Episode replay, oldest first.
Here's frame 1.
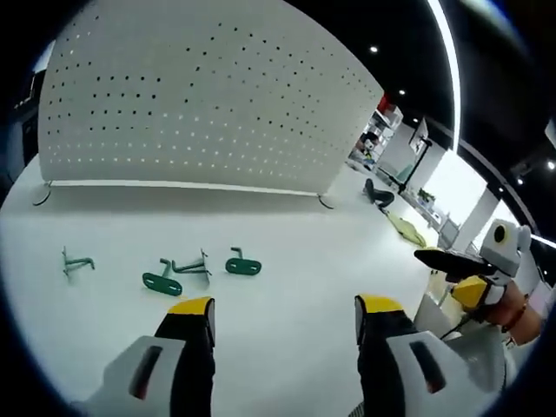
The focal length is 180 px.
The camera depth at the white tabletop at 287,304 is twenty-one centimetres.
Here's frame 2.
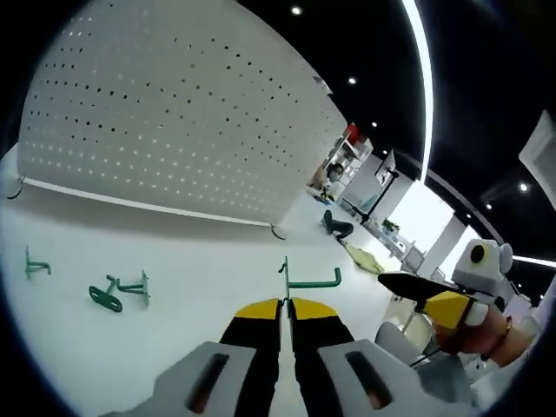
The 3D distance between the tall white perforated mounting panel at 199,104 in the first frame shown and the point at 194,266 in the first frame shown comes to twenty-three centimetres.
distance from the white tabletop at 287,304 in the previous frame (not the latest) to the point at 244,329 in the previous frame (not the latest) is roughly seven centimetres
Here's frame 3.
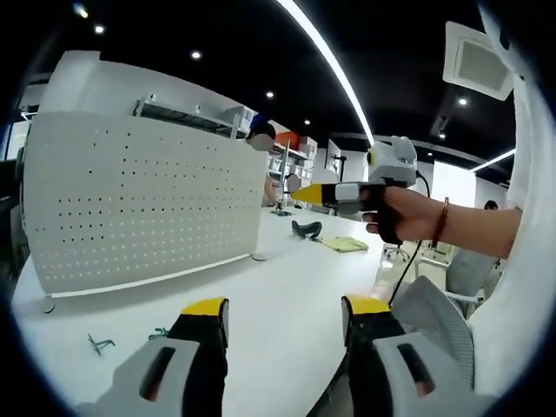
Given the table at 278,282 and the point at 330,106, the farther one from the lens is the point at 330,106.
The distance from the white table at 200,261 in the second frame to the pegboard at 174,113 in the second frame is twenty-four centimetres.
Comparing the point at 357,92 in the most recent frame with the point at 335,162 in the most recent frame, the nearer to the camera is the point at 335,162 in the most recent frame.
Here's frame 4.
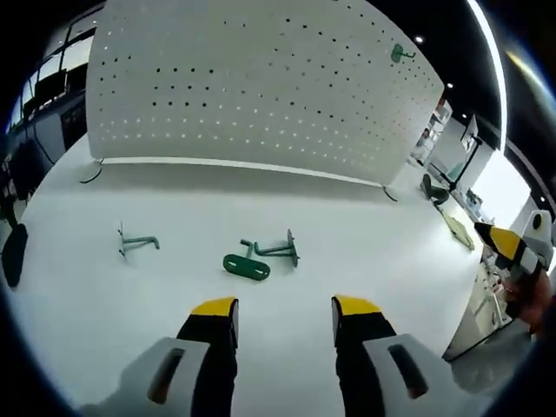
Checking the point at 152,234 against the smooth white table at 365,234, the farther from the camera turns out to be the smooth white table at 365,234.
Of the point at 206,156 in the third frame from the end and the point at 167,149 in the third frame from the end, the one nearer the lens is the point at 167,149 in the third frame from the end.
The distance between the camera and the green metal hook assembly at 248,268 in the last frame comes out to sixteen centimetres.
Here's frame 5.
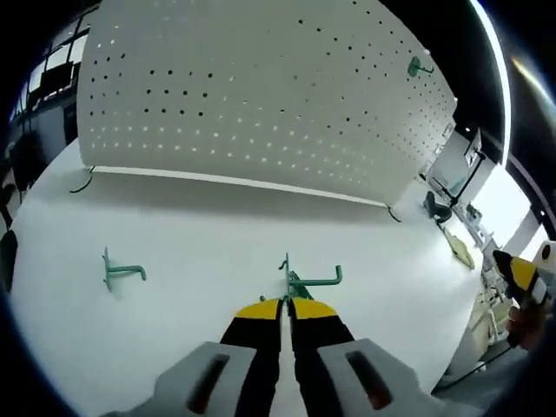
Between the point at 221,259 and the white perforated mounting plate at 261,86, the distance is twenty-one centimetres.
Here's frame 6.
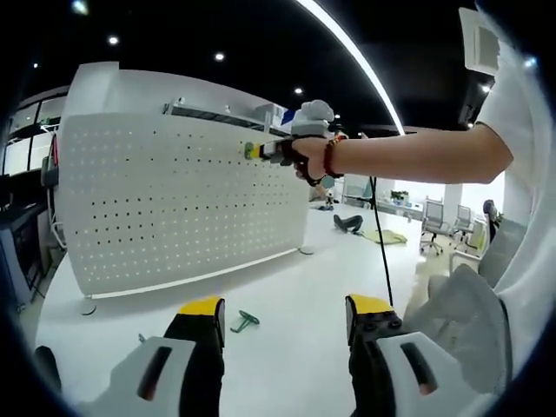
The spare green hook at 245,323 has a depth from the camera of twenty-eight centimetres.
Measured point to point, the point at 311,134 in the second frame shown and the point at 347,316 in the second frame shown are forty-four centimetres apart.
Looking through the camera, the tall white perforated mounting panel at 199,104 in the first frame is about twenty-two centimetres away.
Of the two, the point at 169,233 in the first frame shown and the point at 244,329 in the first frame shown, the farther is the point at 169,233 in the first frame shown.
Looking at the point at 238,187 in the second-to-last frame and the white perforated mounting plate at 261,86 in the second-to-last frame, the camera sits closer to the white perforated mounting plate at 261,86 in the second-to-last frame.
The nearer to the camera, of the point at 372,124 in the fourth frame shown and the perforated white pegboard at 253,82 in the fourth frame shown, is the perforated white pegboard at 253,82 in the fourth frame shown.
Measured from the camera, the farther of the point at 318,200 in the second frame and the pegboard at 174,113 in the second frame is the point at 318,200 in the second frame.
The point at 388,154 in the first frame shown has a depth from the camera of four hundred thirty-eight centimetres.
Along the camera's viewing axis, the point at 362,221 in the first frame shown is fifty-four centimetres out.
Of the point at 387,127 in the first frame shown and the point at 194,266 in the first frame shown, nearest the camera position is the point at 194,266 in the first frame shown.
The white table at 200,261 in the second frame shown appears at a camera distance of twenty-seven centimetres.
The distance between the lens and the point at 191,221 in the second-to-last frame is twenty centimetres.
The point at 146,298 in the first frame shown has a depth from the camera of thirteen centimetres.
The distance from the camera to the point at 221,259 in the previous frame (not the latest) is eighteen centimetres.
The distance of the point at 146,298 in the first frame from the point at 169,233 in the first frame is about ten centimetres.
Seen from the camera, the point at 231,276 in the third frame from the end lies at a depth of seventeen centimetres.
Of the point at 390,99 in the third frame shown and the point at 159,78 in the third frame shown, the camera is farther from the point at 390,99 in the third frame shown.
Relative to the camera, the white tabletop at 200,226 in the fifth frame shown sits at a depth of twenty centimetres.
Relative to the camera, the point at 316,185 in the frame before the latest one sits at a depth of thirty-three centimetres.
